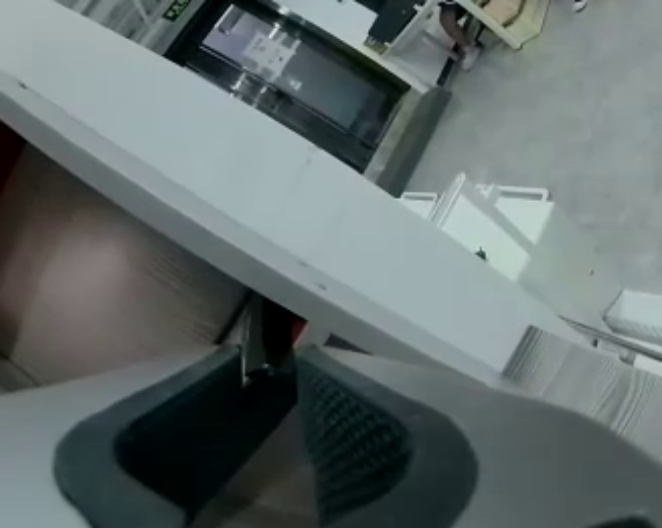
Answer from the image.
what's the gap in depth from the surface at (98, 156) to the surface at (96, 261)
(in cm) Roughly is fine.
approx. 11 cm
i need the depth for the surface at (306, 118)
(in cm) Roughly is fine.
approx. 267 cm
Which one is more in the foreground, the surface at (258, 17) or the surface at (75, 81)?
the surface at (75, 81)
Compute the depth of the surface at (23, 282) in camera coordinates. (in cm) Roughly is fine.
approx. 19 cm
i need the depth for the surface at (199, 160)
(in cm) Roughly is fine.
approx. 21 cm
